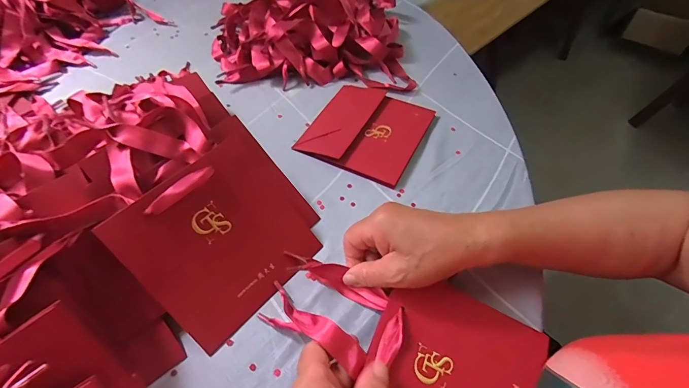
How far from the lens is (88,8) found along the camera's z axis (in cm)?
63.7

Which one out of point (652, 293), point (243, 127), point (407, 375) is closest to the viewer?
point (407, 375)

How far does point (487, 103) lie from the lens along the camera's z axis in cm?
52.1

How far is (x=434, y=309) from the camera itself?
30.4cm

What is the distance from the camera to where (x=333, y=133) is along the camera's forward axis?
1.469ft

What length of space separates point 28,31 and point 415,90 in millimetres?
614

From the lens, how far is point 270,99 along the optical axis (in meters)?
0.50

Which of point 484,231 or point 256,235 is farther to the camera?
point 256,235

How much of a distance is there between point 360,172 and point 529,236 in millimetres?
192

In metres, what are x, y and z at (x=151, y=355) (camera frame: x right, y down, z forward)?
(-0.155, 0.129, 0.283)

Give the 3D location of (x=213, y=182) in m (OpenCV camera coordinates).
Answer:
(-0.117, -0.010, 0.315)

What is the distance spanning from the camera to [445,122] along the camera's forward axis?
1.533ft

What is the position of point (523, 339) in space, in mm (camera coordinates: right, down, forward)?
(152, 124, 299)

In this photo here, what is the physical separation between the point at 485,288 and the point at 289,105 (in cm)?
33.7

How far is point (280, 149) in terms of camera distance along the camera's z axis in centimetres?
44.4

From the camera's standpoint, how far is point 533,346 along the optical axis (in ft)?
0.97

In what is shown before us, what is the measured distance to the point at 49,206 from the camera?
28.2 centimetres

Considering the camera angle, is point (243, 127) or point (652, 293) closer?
point (243, 127)

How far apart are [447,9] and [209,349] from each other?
59.46 inches

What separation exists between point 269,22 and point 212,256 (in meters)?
0.36

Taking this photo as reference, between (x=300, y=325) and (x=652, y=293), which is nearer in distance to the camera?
(x=300, y=325)

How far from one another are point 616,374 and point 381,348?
0.492 feet

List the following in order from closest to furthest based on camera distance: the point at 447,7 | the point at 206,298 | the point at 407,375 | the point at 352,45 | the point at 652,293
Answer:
the point at 407,375 → the point at 206,298 → the point at 652,293 → the point at 352,45 → the point at 447,7
